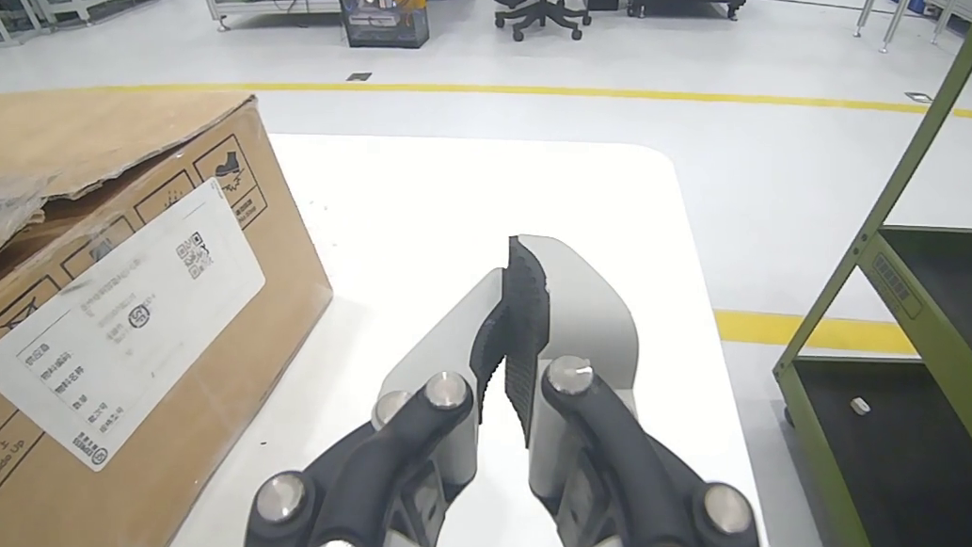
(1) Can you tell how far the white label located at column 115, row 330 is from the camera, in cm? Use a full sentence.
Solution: The z-distance from the camera to the white label located at column 115, row 330 is 19.0 centimeters.
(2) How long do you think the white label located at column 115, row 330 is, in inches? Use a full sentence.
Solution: The longest side of the white label located at column 115, row 330 is approximately 5.0 inches.
